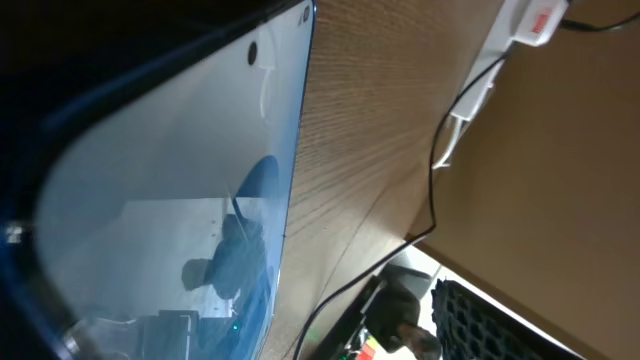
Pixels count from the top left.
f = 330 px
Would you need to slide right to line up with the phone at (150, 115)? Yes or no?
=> No.
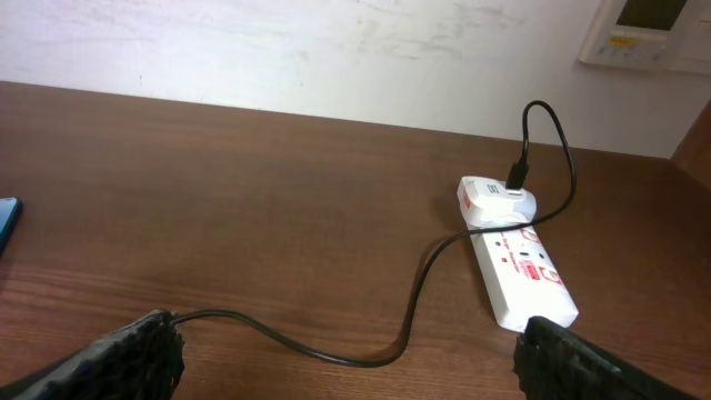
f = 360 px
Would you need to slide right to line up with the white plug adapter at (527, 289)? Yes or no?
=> Yes.
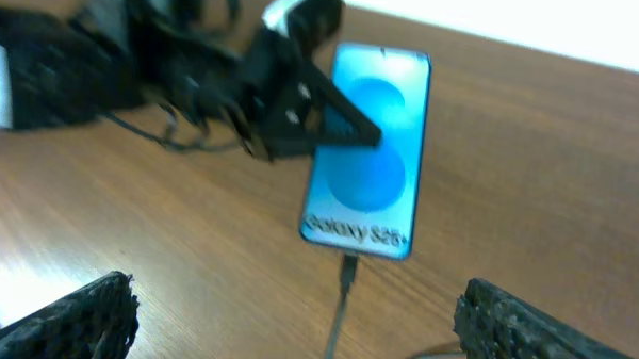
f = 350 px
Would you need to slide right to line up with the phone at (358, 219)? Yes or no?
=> Yes.
